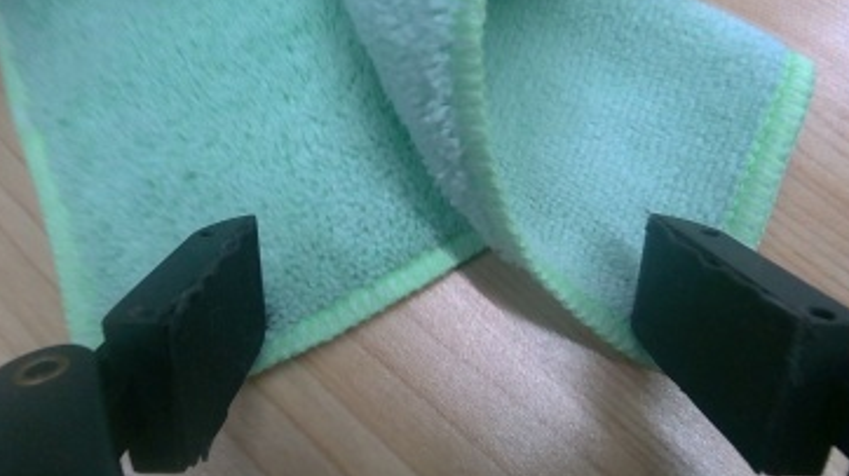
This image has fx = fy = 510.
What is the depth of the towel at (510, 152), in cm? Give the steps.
Actual span ≈ 18.2 cm
Opposite edges: (24, 152), (789, 152)
Span in pixels = 789 - 24 = 765 px
Depth = focal length · actual span / span in pixels = 510 · 18.2 / 765 = 12.1 cm
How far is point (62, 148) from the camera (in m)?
0.122
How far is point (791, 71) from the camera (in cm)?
12.3
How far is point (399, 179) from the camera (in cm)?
11.0
